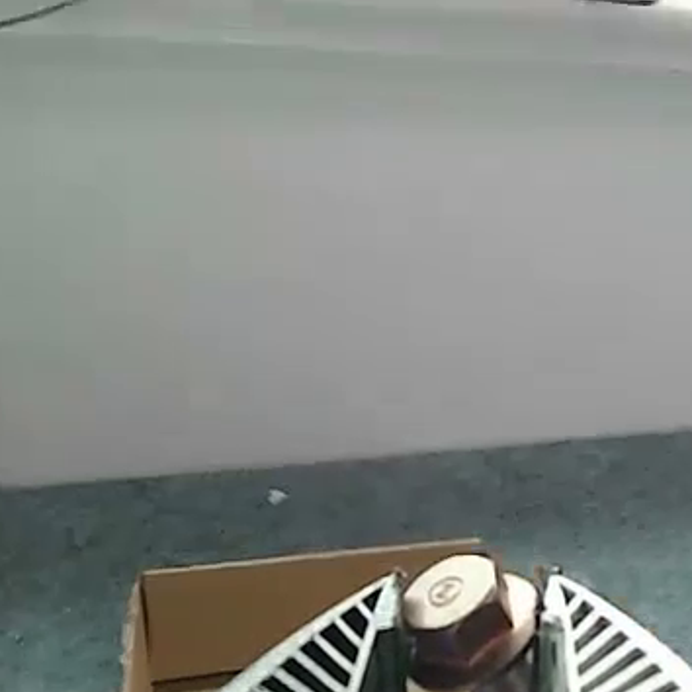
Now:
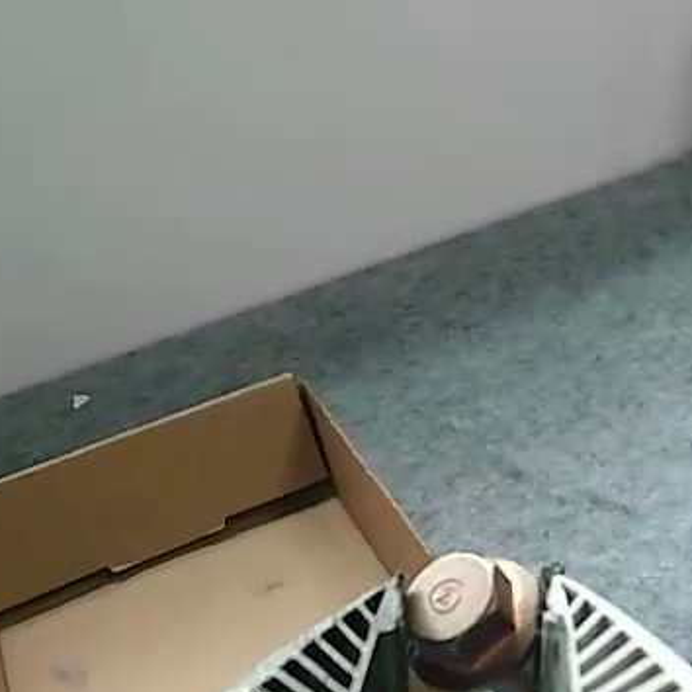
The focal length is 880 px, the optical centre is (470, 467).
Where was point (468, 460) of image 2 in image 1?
hidden
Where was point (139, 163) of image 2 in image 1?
[394, 310]
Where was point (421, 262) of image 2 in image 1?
[607, 449]
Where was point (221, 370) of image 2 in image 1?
[405, 503]
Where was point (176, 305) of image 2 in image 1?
[381, 433]
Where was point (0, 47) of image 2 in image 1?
[317, 196]
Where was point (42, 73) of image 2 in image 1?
[342, 222]
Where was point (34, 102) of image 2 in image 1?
[327, 244]
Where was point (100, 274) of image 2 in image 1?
[328, 392]
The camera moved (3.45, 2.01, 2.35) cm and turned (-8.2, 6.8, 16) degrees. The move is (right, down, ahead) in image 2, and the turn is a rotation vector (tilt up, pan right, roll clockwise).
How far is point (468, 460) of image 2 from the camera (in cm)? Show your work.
Same point in image 1: hidden, so can't triangulate
Depth by eye ≈ 41.5 cm
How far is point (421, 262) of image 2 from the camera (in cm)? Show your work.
Same point in image 1: (607, 449)
Lens distortion: small
Corrected for the turn = (607, 449) rotated by (8.2, -6.8, -16) degrees = (476, 301)
Disparity in x = 476 - 421 = 55 px
Pixels from centre = 476 - 470 = 6 px
Depth = (focal length * move right - pixels from centre * move ahead) / disparity = (880 * 3.45 - 6 * 2.35) / 55 = (3036 - 14.1) / 55 = 3021.9 / 55 = 54.9 cm
